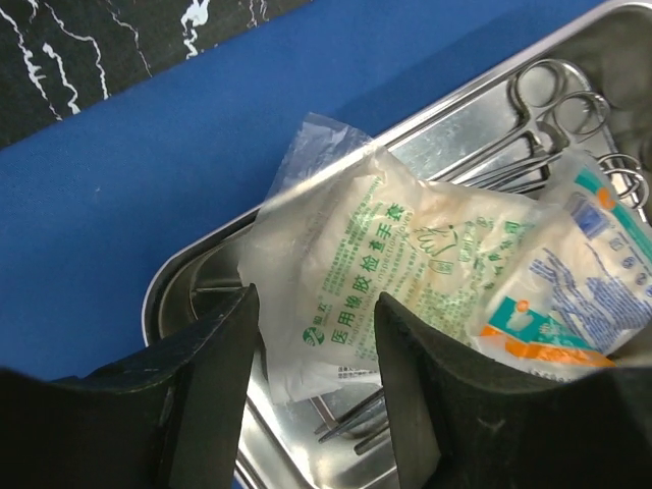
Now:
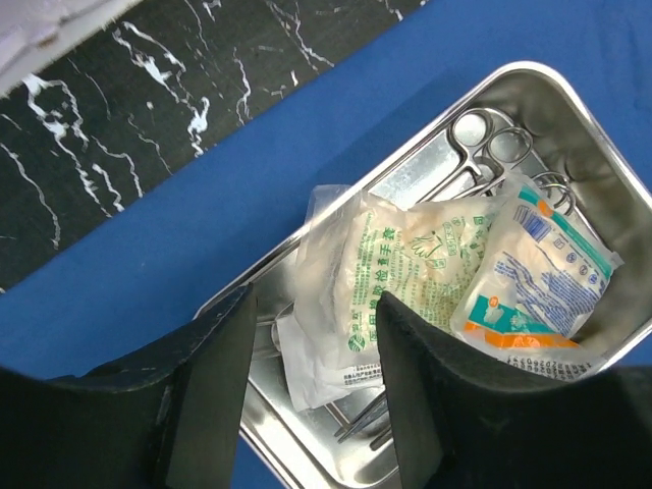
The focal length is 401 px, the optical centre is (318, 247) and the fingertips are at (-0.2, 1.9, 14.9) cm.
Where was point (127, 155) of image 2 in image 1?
[93, 39]
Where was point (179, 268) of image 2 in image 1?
[147, 202]
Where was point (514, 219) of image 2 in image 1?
[565, 209]
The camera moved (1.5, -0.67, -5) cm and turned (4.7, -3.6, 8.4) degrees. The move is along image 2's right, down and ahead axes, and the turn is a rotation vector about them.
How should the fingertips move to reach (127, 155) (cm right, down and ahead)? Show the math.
Match in image 1: (93, 39)
Lens distortion: small
Corrected for the turn = (93, 39) rotated by (-4.7, 3.6, -8.4) degrees = (108, 116)
Shift in y = 116 − 155 = -39 px
Pixels from centre = 116 − 247 = -131 px
Depth = (focal length × move down − pixels from centre × move ahead) / shift = (401 × (-0.67) − (-131) × (-5)) / (-39) = (-268.67 − 655) / (-39) = -923.67 / (-39) = 23.7 cm
Right of the camera = (x − centre x) × depth / focal length = (127 − 318) × 23.7 / 401 = -11.3 cm
Down from the camera = (y − centre y) × depth / focal length = (155 − 247) × 23.7 / 401 = -5.4 cm
From the fingertips = (right, down, depth) − fingertips = (-11.3, -5.4, 23.7) − (-0.2, 1.9, 14.9) = (-11.1, -7.3, 8.8) cm
Is that point where the fingertips would close? no
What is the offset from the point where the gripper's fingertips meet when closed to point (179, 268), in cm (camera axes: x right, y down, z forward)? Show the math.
Match in image 1: (147, 202)
Lens distortion: small
Corrected for the turn = (147, 202) rotated by (-4.7, 3.6, -8.4) degrees = (174, 259)
Shift in y = 259 − 268 = -9 px, too small to triangulate
Estimated depth ≈ 22.7 cm
Right of the camera = (x − centre x) × depth / focal length = (179 − 318) × 22.7 / 401 = -7.9 cm
Down from the camera = (y − centre y) × depth / focal length = (268 − 247) × 22.7 / 401 = 1.2 cm
From the fingertips = (right, down, depth) − fingertips = (-7.9, 1.2, 22.7) − (-0.2, 1.9, 14.9) = (-7.7, -0.7, 7.8) cm
Is that point where the fingertips would close? no
